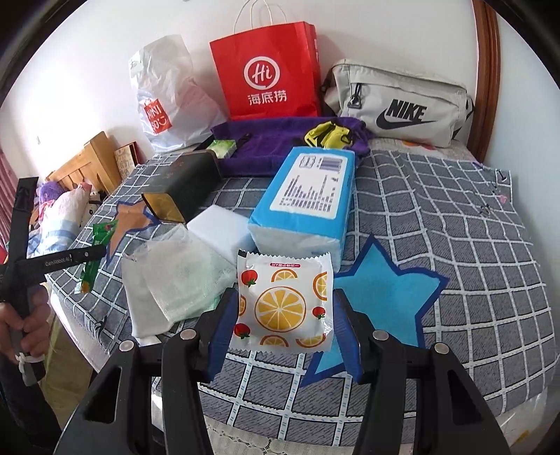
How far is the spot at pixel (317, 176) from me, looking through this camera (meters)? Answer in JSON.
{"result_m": 0.23}
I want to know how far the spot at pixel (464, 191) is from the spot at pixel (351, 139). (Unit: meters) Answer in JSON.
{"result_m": 0.22}
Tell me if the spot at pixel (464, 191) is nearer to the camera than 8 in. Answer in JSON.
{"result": false}
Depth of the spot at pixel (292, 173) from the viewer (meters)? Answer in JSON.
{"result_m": 0.24}
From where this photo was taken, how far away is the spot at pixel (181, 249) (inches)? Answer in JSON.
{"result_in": 9}
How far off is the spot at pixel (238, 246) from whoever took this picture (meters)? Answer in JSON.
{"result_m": 0.22}
